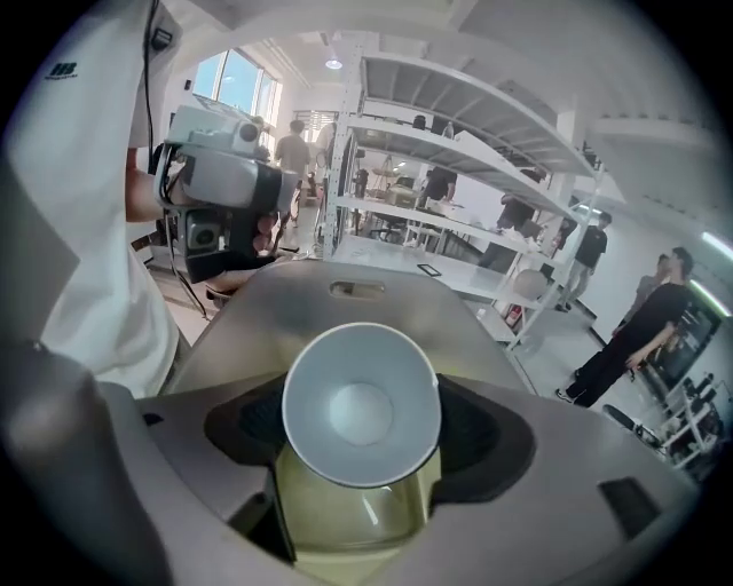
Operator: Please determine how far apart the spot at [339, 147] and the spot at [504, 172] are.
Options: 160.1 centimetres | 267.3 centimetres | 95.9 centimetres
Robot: 95.9 centimetres
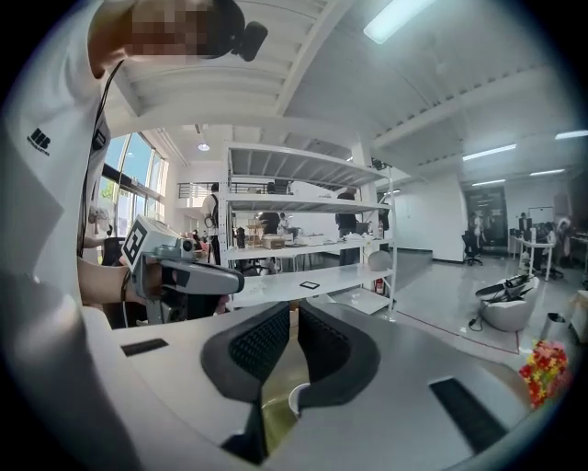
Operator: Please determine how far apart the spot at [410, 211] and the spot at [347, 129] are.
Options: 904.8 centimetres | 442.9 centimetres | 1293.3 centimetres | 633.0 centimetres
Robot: 442.9 centimetres
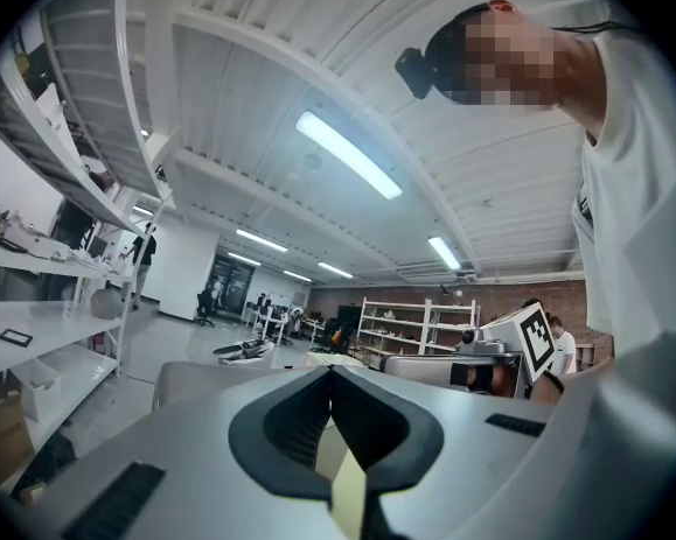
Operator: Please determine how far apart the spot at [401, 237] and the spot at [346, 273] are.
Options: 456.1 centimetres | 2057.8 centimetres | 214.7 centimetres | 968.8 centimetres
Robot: 214.7 centimetres
